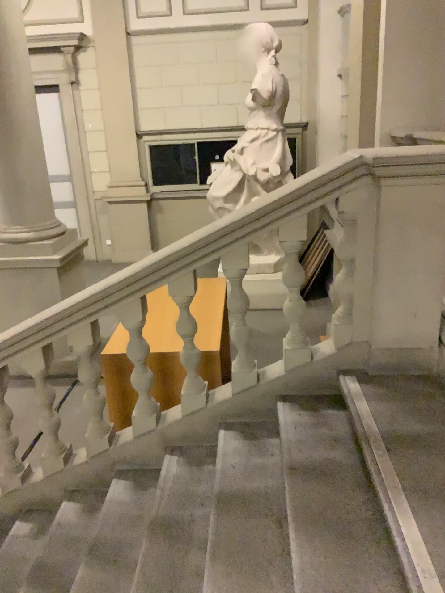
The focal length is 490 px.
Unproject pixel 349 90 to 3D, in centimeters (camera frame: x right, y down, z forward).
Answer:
(125, -194, 480)

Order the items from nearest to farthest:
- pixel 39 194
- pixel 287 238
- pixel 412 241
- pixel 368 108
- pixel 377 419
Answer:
pixel 377 419 → pixel 412 241 → pixel 287 238 → pixel 368 108 → pixel 39 194

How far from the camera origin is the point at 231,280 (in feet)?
7.93

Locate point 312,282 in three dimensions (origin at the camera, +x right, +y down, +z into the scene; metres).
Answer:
(0.44, -0.04, 2.40)

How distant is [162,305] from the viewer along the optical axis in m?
3.62

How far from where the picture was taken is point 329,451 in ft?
6.78

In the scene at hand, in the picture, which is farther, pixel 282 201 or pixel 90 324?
pixel 90 324

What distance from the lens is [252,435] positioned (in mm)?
2471

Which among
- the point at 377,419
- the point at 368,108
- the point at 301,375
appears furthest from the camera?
the point at 368,108

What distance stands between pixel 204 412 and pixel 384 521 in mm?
1136

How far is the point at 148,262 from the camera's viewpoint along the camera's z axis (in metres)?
2.43

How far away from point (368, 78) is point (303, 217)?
2.88 meters

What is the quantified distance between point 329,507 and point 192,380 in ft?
3.47

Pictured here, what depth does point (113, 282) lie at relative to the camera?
2.43 m

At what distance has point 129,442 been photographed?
2.71 m

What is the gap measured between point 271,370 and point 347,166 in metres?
1.08

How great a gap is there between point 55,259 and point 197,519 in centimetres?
348

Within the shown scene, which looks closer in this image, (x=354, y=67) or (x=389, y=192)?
(x=389, y=192)

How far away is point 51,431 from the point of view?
9.18 ft

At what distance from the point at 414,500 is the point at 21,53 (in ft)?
15.9

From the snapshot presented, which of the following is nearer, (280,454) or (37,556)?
(280,454)

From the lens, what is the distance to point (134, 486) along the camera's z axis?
98.8 inches

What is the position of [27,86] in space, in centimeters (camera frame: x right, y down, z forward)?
(-184, -194, 470)
